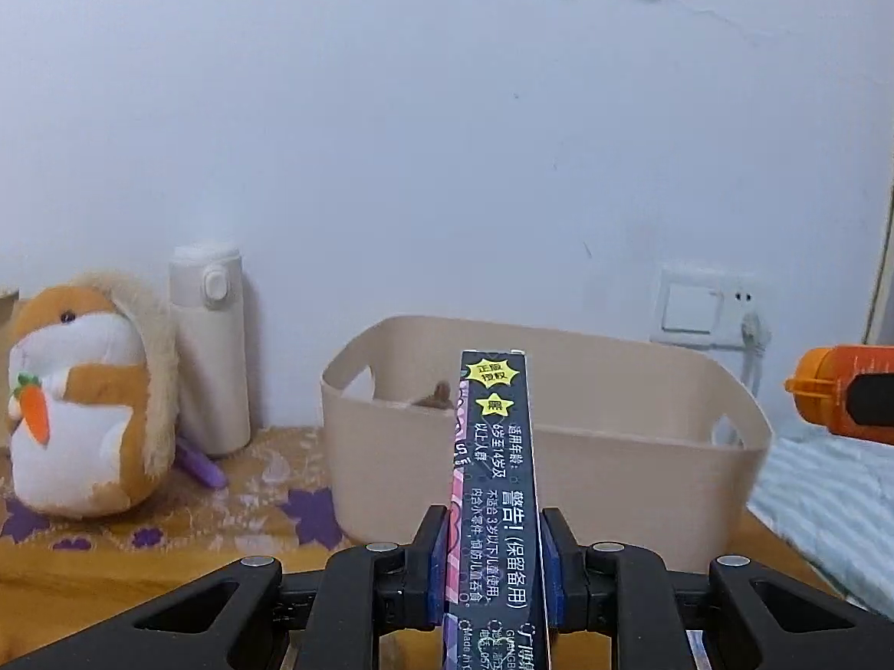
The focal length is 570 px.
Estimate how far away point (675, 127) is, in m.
0.532
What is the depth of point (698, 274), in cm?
60.1
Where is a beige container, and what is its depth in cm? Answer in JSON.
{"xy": [631, 462], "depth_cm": 31.4}
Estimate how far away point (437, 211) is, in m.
0.505
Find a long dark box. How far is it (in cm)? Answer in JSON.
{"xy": [494, 628], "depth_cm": 11.6}
